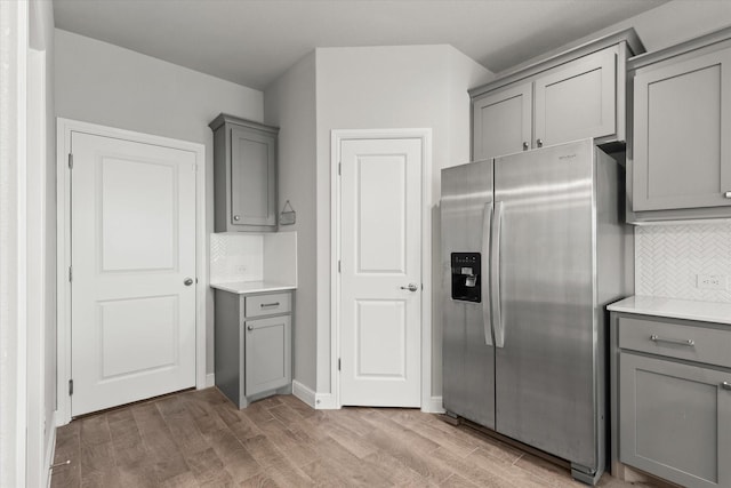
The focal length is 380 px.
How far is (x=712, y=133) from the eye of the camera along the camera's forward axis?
196cm

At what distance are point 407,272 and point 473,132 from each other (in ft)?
4.15

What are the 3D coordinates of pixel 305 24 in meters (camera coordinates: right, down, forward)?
(-0.43, -1.57, 2.70)

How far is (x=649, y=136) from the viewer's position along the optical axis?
2154mm

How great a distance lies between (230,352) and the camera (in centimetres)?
309

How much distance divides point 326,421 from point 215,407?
921mm

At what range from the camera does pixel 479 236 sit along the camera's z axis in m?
2.44

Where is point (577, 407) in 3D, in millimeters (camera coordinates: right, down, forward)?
(1137, 877, 2023)

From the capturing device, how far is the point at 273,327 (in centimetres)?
313

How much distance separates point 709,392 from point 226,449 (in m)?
2.60

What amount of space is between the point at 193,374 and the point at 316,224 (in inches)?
68.6

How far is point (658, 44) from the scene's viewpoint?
8.11 ft

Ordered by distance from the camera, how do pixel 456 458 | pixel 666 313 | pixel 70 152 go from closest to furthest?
pixel 666 313 → pixel 456 458 → pixel 70 152

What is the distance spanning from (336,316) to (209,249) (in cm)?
137

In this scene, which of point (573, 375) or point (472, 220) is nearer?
point (573, 375)

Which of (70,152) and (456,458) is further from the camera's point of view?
(70,152)

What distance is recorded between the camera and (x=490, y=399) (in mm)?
2387

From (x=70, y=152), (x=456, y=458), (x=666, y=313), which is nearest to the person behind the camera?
(x=666, y=313)

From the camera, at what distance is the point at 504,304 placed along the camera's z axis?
2301 millimetres

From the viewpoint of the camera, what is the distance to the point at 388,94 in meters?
2.95

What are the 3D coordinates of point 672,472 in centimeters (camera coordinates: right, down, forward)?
(150, 112, 185)

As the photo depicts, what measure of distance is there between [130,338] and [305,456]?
5.75ft

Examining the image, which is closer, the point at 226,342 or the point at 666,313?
the point at 666,313
